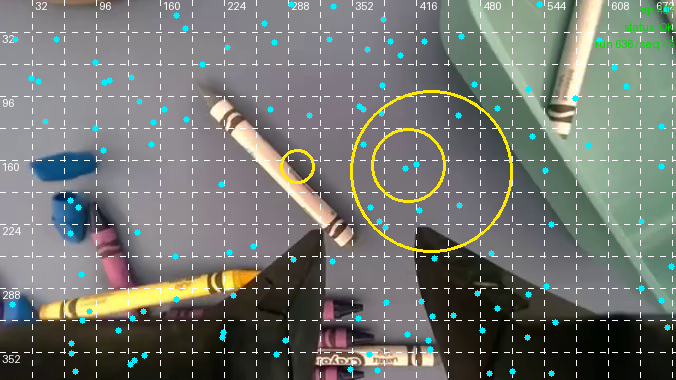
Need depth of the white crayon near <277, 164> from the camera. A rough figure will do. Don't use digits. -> six inches
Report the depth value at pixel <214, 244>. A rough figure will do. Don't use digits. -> six inches
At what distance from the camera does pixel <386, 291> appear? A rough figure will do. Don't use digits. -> six inches
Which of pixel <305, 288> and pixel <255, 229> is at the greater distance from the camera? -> pixel <255, 229>
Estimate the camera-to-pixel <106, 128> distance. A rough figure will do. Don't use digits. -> six inches
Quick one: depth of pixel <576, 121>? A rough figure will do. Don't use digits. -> five inches
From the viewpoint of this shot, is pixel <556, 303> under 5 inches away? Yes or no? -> yes
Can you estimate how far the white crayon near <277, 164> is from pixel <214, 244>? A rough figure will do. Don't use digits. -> two inches
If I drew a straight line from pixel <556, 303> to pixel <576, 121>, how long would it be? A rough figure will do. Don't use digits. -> four inches
